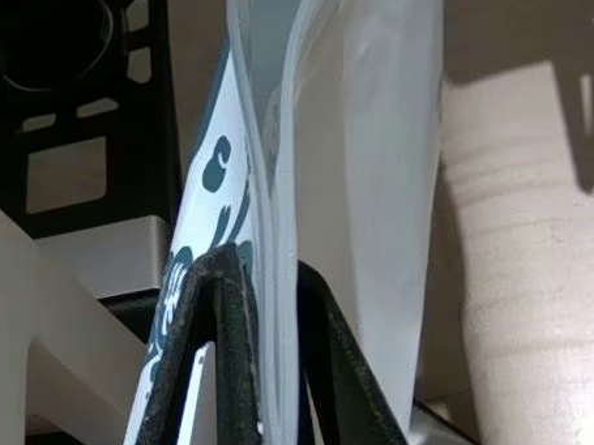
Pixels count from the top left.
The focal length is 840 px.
Question: Is the point at (501, 418) or the point at (1, 315) the nearer one?
Answer: the point at (1, 315)

Question: What's the z-distance of the point at (512, 131) from the camera? No need to be exact.
Answer: 381 mm

Question: Please tell me the depth of the point at (99, 3) as seen from the camera. No need to be exact.
Answer: 579 mm

Question: Please report the distance between the lens and the point at (0, 253). No need to be exact.
Answer: 285 mm

Question: Range to the point at (559, 152)? No need to be exact.
Answer: 369 mm

Question: Depth to the point at (507, 176), please. No need to be exact.
Answer: 371 mm

Question: What's the distance between the point at (99, 3) and the point at (1, 315)? No need to be exact.
Answer: 353 mm

